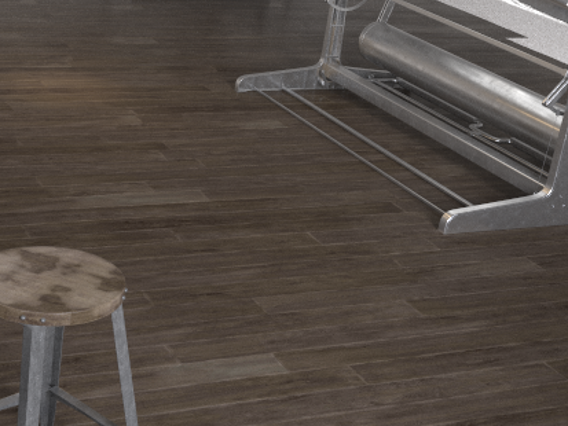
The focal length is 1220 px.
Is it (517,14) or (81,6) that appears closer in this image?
(81,6)

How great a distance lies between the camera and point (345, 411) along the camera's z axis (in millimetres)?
3121

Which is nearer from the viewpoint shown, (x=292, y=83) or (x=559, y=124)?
(x=559, y=124)

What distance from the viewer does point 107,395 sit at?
9.94ft

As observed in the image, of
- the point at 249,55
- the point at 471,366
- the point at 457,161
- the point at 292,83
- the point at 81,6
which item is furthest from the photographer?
the point at 81,6

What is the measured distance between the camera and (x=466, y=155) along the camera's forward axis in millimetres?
4996

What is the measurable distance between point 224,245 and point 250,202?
0.44m

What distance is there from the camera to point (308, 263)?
13.1 ft

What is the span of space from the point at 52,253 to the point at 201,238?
1537mm

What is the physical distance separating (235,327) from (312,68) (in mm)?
2666

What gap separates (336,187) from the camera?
470 cm

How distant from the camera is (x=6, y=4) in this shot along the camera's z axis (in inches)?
271

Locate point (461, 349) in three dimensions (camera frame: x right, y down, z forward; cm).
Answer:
(51, 39, 354)

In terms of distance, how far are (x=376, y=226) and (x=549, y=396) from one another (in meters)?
1.18

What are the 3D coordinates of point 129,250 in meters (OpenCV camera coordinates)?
(-0.49, 0.12, 3.88)

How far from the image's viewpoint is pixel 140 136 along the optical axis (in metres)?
4.97

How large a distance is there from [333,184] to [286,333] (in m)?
1.33

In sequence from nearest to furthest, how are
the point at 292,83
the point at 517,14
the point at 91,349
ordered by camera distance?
the point at 91,349
the point at 292,83
the point at 517,14

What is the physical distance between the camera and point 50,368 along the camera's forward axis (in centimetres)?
272

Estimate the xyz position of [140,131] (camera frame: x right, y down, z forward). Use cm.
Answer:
(-60, -34, 504)

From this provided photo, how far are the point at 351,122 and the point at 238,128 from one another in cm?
58

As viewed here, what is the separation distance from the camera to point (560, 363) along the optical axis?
355 cm

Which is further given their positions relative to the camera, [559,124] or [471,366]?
[559,124]
